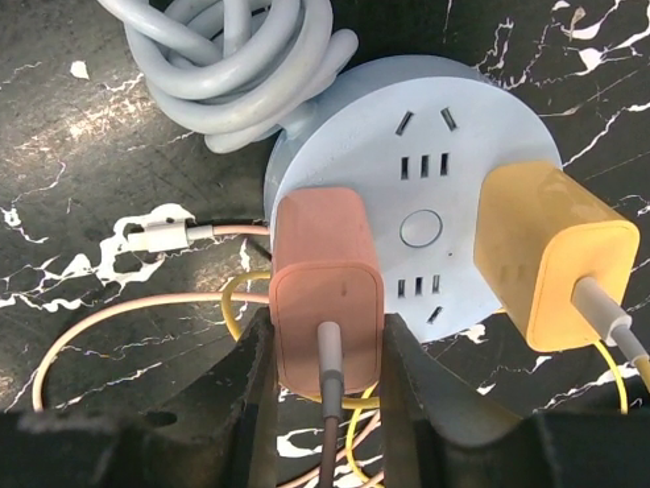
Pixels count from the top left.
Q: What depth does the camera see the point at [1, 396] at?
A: 21.3 centimetres
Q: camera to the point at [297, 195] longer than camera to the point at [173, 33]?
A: yes
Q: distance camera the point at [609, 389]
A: 28.0 centimetres
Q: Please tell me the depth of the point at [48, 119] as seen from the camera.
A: 16.6 centimetres
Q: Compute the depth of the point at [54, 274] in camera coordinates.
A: 19.2 centimetres
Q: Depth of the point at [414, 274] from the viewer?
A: 17.8 centimetres
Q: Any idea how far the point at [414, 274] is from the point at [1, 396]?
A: 17.6 centimetres
